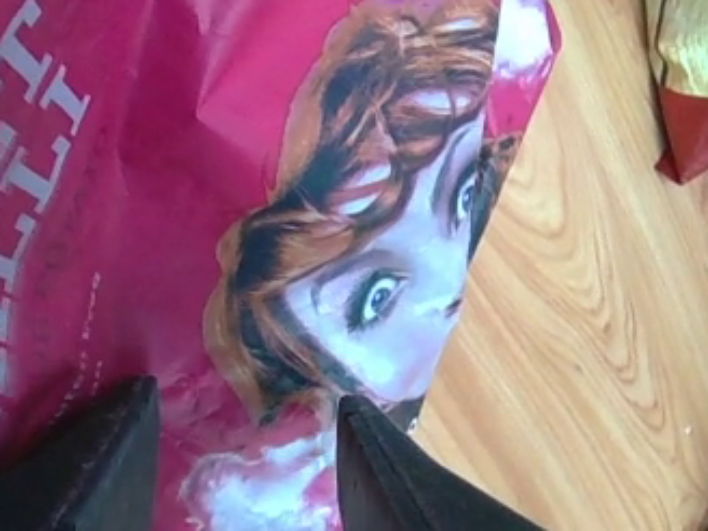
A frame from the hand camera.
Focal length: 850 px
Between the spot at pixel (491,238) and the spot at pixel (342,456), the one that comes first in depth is the spot at pixel (342,456).
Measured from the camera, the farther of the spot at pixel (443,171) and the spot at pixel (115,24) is the spot at pixel (443,171).
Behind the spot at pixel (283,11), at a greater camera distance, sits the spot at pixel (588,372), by 0.173 m.
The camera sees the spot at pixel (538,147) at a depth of 0.272 m.
